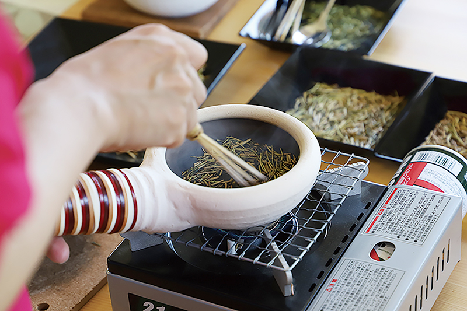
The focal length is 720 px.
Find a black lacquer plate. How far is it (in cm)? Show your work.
Location: (96, 34)
Endpoints: (28, 46), (224, 74)
Apparent span = √((224 - 28)² + (74 - 46)²) = 198 px
Actual span ≈ 30.4 cm
Depth = focal length · actual span / apparent span = 720 · 30.4 / 198 = 110.5 cm
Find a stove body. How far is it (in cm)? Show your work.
Location: (317, 269)
Endpoints: (110, 292), (457, 240)
Apparent span = √((457 - 110)² + (292 - 240)²) = 351 px
Actual span ≈ 30.0 cm
Depth = focal length · actual span / apparent span = 720 · 30.0 / 351 = 61.5 cm
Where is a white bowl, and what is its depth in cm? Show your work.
Location: (244, 197)
Endpoints: (160, 211), (319, 151)
Apparent span = √((319 - 160)² + (211 - 151)²) = 170 px
Actual span ≈ 13.5 cm
Depth = focal length · actual span / apparent span = 720 · 13.5 / 170 = 57.2 cm
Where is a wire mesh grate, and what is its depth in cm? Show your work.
Location: (288, 227)
Endpoints: (169, 243), (367, 166)
Apparent span = √((367 - 169)² + (243 - 166)²) = 212 px
Actual span ≈ 18.7 cm
Depth = focal length · actual span / apparent span = 720 · 18.7 / 212 = 63.5 cm
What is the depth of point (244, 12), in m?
1.238
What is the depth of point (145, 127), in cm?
47.2
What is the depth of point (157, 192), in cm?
57.5
